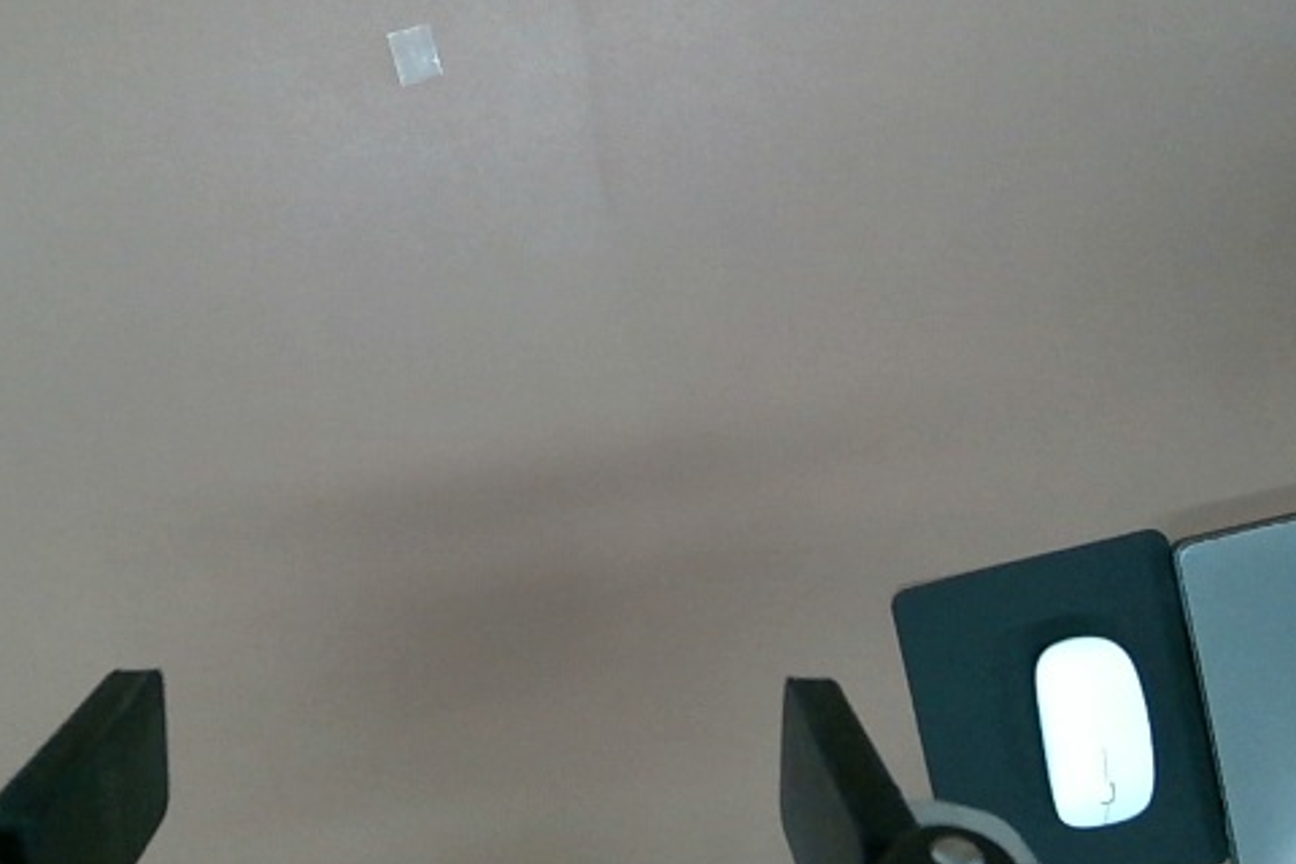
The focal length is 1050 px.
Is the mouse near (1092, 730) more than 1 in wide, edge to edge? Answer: yes
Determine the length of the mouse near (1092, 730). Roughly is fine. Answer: 4 in
